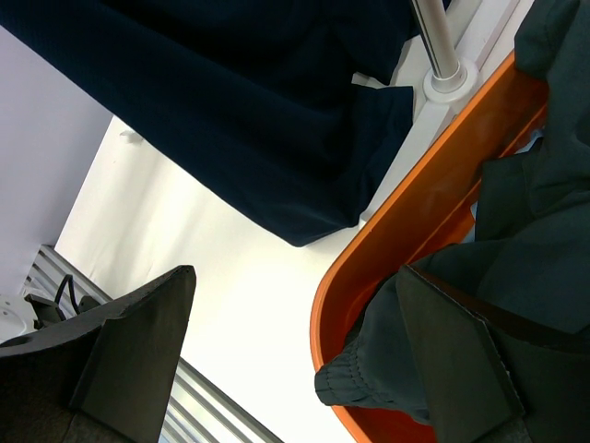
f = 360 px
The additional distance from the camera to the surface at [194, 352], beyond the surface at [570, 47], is 12.4 inches.
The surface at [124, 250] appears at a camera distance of 24.4 inches.
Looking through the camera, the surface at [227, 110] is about 10.3 inches away.
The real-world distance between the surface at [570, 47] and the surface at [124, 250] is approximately 24.9 inches.
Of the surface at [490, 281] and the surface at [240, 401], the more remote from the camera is the surface at [240, 401].
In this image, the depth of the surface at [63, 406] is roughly 2.6 inches.
